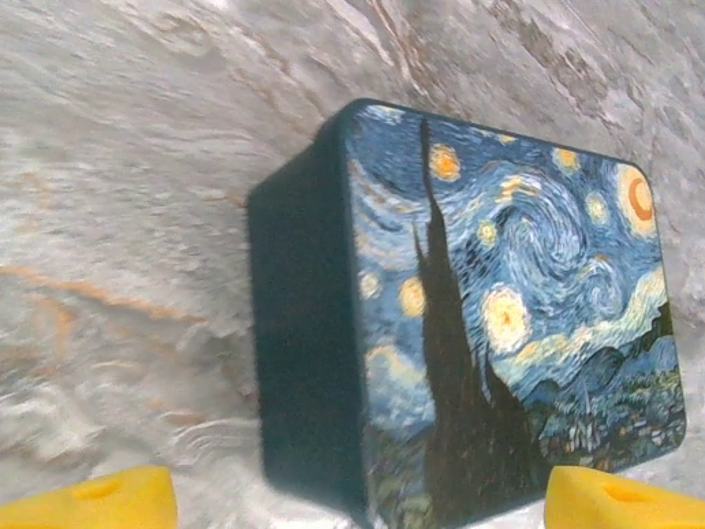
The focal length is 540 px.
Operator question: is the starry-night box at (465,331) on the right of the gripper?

yep

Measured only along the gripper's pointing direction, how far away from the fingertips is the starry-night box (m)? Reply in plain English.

Counting only the direction the gripper points, the starry-night box is ahead of the jaw tips by 0.078 meters.

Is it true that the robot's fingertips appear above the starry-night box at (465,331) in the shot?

Nope.

